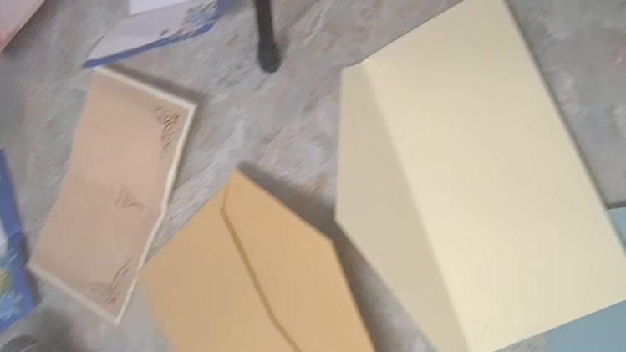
If a sideways scanning beam hits the cream envelope located at (474, 217) after the brown envelope located at (246, 287), is it travelling toward the right or left?
right

If the brown envelope located at (246, 287) is dragged toward the cream envelope located at (474, 217), which side of the brown envelope located at (246, 287) leads, right or left?
right

